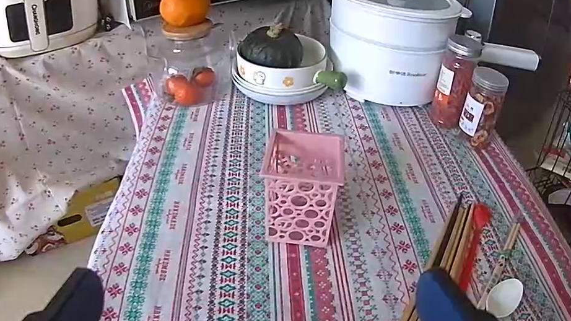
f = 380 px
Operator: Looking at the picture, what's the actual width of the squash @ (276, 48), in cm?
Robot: 10.1 centimeters
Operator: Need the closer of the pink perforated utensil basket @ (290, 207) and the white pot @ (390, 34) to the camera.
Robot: the pink perforated utensil basket
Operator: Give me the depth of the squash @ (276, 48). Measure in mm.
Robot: 580 millimeters
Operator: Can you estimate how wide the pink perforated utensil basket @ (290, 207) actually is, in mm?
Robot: 69 millimeters
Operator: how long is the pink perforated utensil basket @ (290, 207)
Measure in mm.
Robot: 118 millimeters
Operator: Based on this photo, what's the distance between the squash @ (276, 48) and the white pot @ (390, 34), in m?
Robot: 0.179 meters
